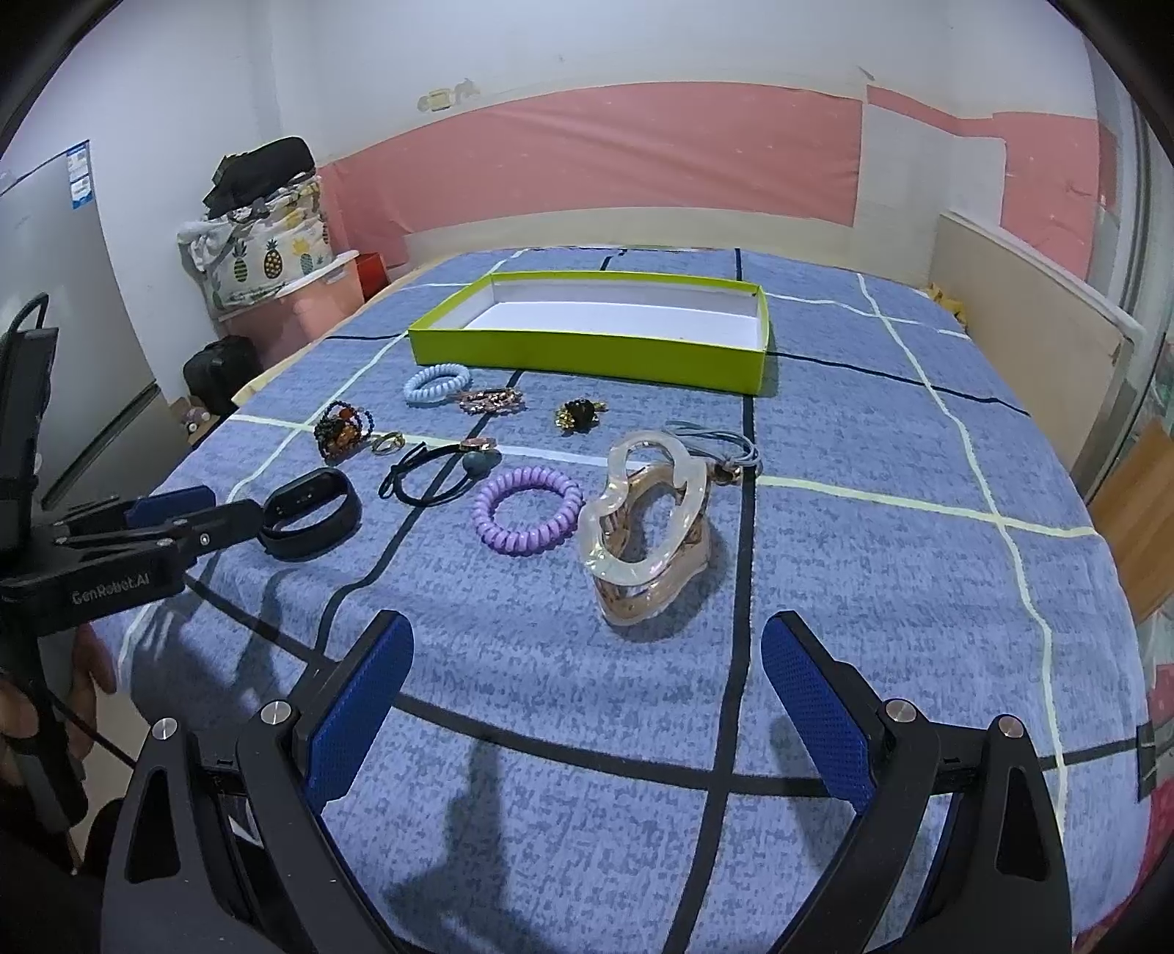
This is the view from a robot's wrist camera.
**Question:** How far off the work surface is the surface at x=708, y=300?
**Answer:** 1.9 cm

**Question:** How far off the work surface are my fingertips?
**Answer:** 3.6 cm

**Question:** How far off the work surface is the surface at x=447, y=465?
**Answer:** 0.0 cm

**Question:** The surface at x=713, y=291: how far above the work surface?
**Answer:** 2.8 cm

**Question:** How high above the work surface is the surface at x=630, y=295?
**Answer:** 1.6 cm

